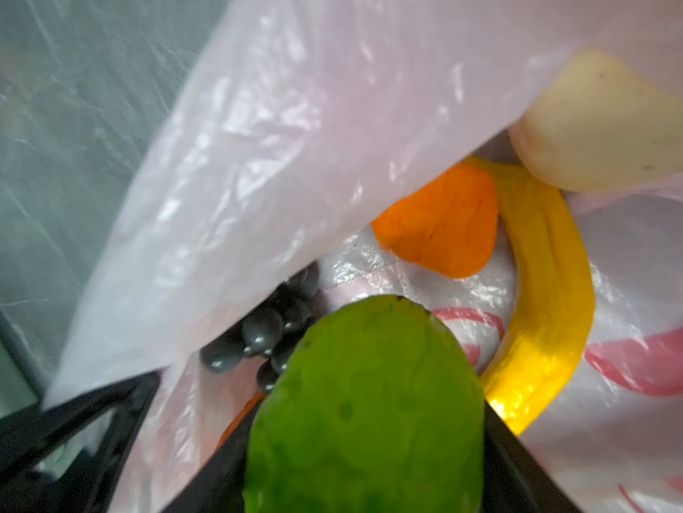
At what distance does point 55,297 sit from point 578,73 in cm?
36.3

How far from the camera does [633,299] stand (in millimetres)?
121

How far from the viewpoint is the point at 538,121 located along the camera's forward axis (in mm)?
80

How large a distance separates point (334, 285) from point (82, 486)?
0.126 m

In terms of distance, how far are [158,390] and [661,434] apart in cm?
23.1

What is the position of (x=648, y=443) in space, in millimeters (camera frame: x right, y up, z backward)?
(150, -86, -129)

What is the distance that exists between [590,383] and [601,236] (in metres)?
0.069

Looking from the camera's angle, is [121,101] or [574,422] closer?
[574,422]

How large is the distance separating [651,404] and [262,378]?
19.2cm

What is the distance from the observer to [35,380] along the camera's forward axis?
29.0 cm

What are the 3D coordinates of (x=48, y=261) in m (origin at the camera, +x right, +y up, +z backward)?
(-0.237, -0.003, -0.257)

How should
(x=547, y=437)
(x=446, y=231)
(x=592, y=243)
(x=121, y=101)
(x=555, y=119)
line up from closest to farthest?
(x=555, y=119), (x=446, y=231), (x=592, y=243), (x=547, y=437), (x=121, y=101)

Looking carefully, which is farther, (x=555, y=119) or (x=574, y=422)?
(x=574, y=422)

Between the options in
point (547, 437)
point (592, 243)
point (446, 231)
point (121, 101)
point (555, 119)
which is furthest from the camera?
point (121, 101)

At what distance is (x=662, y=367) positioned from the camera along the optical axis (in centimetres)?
12.1

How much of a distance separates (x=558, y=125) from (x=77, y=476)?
20.8 centimetres

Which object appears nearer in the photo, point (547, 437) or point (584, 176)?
point (584, 176)

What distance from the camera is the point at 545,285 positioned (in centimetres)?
10.9

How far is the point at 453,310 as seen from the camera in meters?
0.150

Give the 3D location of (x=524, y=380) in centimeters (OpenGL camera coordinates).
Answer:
(7.8, -4.9, -11.6)

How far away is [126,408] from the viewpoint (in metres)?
0.122

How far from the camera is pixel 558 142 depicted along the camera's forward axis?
3.12 inches

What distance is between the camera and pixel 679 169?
73mm
